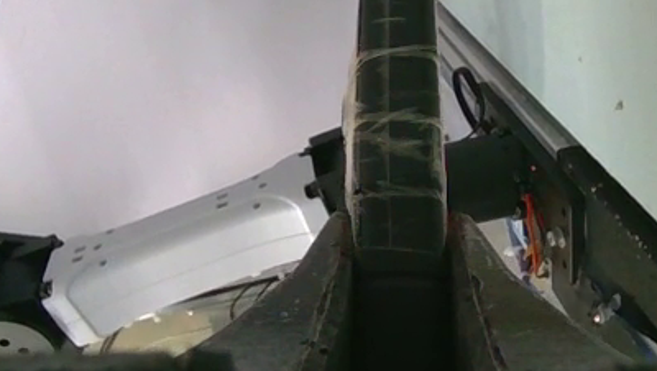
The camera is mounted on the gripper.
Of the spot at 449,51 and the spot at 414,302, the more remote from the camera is the spot at 449,51.
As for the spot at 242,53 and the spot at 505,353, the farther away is the spot at 242,53.
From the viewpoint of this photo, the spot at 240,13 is 0.740m away.
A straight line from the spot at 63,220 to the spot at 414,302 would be 0.783m long.
